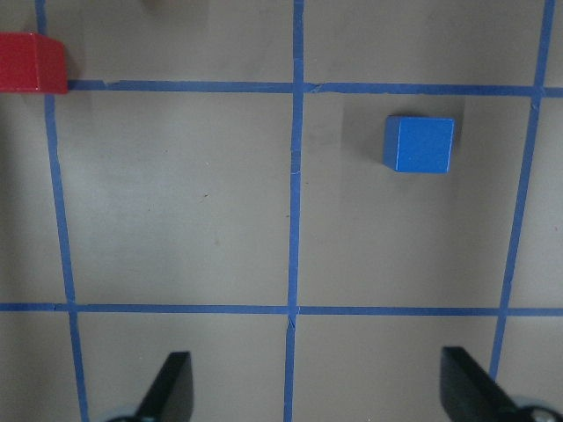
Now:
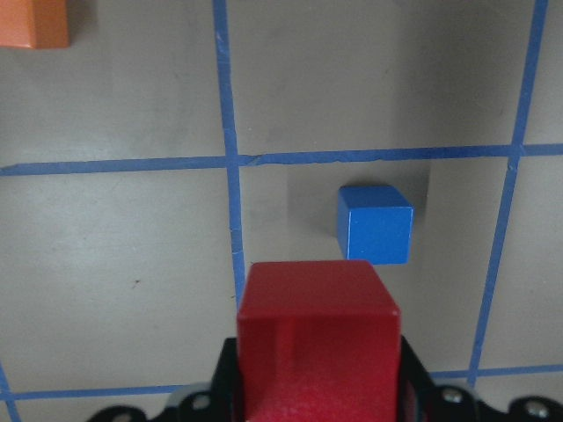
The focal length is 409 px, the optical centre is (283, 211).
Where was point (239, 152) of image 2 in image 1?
[305, 80]
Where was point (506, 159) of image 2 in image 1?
[529, 99]
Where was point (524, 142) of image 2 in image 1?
[544, 85]
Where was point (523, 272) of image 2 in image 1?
[548, 208]
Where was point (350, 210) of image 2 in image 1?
[400, 120]
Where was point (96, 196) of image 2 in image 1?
[181, 113]
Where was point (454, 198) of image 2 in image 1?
[485, 132]
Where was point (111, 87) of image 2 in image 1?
[207, 19]
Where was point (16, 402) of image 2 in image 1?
[78, 314]
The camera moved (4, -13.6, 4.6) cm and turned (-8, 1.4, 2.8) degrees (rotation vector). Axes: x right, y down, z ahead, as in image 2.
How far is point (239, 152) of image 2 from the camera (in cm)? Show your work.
Same point in image 1: (305, 80)
Lens distortion: small
Without the rotation = (305, 80) rotated by (8, -1.4, -2.8) degrees = (288, 13)
Disparity in y = 13 - 152 = -139 px
Pixels from centre = 13 - 211 = -198 px
Depth = (focal length * move down - pixels from centre * move ahead) / disparity = (409 * (-13.6) - (-198) * 4.6) / (-139) = (-5562.4 - (-910.8)) / (-139) = -4651.6 / (-139) = 33.5 cm
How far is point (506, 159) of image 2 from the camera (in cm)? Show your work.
Same point in image 1: (529, 99)
Lens distortion: small
Without the rotation = (529, 99) rotated by (8, -1.4, -2.8) degrees = (520, 25)
Disparity in y = 25 - 159 = -134 px
Pixels from centre = 25 - 211 = -186 px
Depth = (focal length * move down - pixels from centre * move ahead) / disparity = (409 * (-13.6) - (-186) * 4.6) / (-134) = (-5562.4 - (-855.6)) / (-134) = -4706.8 / (-134) = 35.1 cm
